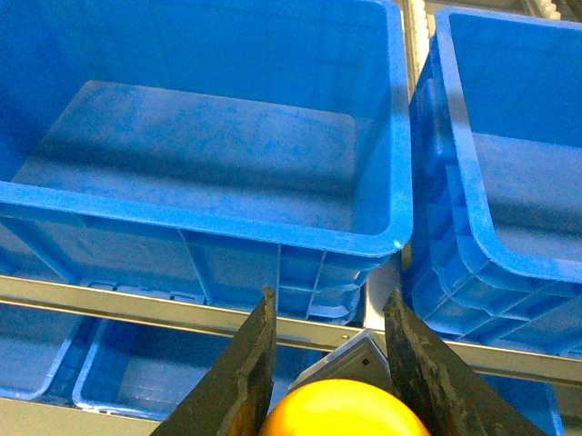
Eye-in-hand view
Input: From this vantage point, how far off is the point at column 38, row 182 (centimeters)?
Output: Estimated at 42.8cm.
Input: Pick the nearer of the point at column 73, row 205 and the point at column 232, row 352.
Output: The point at column 232, row 352 is closer.
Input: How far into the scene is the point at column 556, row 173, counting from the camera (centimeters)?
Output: Roughly 48.6cm.
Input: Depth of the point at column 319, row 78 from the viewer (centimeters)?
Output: Close to 46.9cm.
